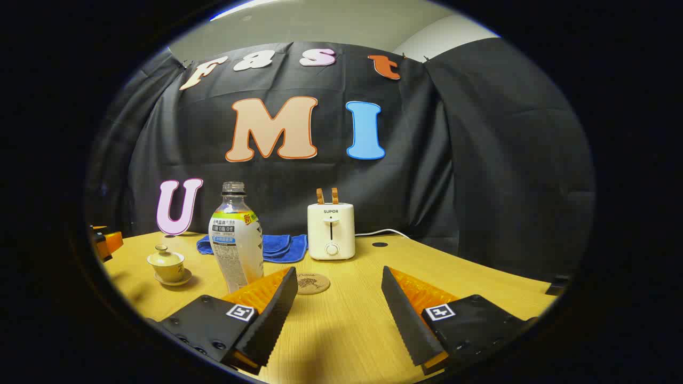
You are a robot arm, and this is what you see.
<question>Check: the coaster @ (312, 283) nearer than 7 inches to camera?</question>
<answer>No.</answer>
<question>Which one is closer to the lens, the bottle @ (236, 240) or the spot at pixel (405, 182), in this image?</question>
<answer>bottle @ (236, 240)</answer>
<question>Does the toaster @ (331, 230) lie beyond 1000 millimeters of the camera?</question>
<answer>No.</answer>
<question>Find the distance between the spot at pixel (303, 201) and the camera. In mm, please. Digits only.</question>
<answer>663</answer>
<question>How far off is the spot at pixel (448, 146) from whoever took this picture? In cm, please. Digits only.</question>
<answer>70.1</answer>
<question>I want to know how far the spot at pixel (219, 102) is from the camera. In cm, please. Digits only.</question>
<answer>54.1</answer>
